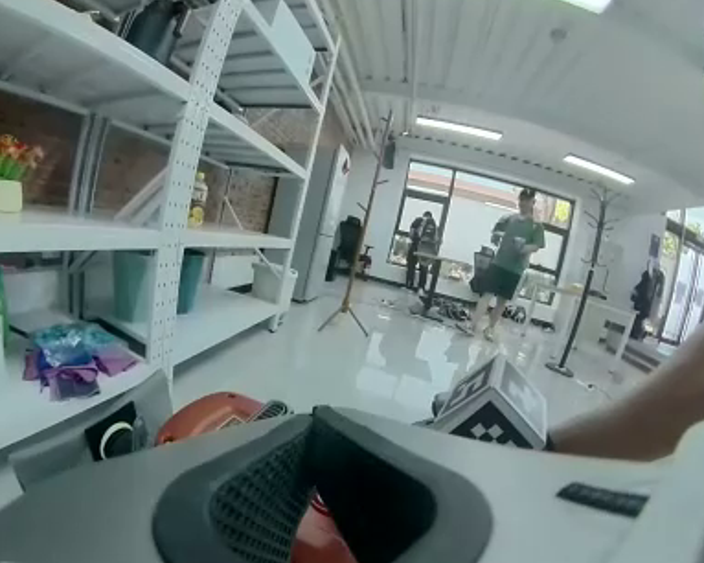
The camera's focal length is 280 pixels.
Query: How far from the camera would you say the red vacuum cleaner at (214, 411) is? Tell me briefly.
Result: The camera sees the red vacuum cleaner at (214, 411) at a depth of 32.3 cm.
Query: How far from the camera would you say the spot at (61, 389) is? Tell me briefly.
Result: The camera sees the spot at (61, 389) at a depth of 44.7 cm.
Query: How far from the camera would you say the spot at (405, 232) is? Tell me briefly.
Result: The camera sees the spot at (405, 232) at a depth of 524.9 cm.
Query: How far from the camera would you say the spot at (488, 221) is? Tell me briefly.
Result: The camera sees the spot at (488, 221) at a depth of 518.0 cm.
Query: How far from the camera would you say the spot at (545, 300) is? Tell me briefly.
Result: The camera sees the spot at (545, 300) at a depth of 534.6 cm.
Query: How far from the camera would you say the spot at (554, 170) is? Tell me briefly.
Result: The camera sees the spot at (554, 170) at a depth of 480.3 cm.
